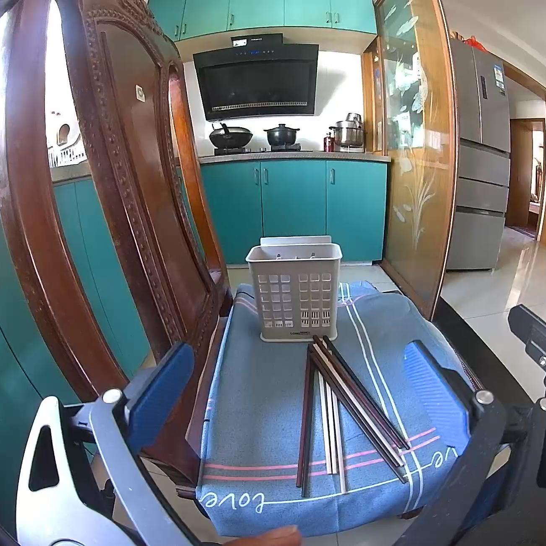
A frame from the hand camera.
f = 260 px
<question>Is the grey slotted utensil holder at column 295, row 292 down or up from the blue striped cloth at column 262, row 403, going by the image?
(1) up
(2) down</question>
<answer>(1)</answer>
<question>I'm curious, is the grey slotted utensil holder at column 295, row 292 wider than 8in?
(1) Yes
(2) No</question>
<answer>(2)</answer>
